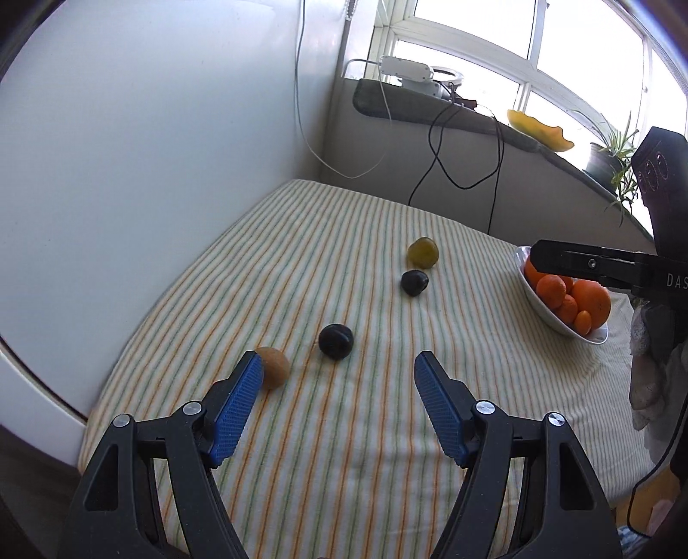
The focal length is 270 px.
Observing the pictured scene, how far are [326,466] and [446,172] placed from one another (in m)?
0.567

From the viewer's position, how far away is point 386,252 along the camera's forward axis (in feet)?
0.958

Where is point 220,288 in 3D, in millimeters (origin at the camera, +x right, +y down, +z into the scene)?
(-102, 1, 210)

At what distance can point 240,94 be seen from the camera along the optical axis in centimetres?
20.0

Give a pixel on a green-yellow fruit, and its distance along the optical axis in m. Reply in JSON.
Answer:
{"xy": [422, 253], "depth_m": 0.275}

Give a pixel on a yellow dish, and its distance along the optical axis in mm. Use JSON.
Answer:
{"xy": [540, 129], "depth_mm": 386}

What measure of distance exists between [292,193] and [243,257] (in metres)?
0.161

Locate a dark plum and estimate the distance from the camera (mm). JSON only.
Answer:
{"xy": [336, 341], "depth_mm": 175}

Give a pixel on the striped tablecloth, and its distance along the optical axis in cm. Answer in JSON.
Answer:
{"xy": [344, 452], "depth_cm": 13.1}

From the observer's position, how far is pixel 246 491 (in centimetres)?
10.5

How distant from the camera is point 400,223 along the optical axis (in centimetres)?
34.6

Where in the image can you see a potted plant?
(611, 159)

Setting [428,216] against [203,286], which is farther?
[428,216]

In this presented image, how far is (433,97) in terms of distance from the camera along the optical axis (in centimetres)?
41.7

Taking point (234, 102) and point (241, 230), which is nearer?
point (234, 102)

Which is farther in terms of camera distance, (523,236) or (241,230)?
(523,236)

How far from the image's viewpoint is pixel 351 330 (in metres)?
0.202

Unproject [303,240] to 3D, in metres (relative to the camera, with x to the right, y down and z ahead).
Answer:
(-0.039, -0.051, 0.282)

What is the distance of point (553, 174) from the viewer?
0.423 metres

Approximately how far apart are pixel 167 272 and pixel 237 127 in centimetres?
16.2

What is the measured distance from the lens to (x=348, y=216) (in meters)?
0.338

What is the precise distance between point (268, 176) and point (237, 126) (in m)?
0.116
